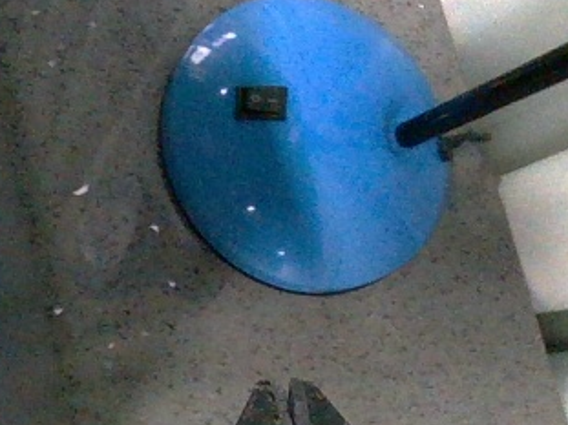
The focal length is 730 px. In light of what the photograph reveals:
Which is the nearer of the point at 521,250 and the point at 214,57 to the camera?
the point at 214,57

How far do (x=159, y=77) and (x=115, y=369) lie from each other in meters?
0.129

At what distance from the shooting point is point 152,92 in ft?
1.047

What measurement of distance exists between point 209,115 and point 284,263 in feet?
0.231

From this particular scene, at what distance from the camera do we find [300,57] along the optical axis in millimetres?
327

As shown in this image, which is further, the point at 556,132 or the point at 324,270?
the point at 556,132

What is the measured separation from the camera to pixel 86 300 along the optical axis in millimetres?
285

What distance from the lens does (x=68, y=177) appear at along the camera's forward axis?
11.57 inches

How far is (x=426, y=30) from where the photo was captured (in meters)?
0.392

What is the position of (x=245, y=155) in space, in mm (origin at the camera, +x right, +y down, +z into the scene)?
(-17, -24, 306)

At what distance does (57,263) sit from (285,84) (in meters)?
0.123

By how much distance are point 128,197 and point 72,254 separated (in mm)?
34

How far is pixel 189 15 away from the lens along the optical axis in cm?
33.6

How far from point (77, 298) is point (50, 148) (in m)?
0.063

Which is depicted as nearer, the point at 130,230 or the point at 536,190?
the point at 130,230

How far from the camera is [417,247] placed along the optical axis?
1.122 feet

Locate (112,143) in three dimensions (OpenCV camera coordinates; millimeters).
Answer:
(-73, -30, 306)

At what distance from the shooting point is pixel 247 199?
0.306 m

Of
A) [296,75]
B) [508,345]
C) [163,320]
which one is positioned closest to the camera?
[163,320]

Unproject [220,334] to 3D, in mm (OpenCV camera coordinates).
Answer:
(-27, 52, 305)

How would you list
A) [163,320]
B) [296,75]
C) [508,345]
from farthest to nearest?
[508,345]
[296,75]
[163,320]

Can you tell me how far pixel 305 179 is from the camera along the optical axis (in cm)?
31.3
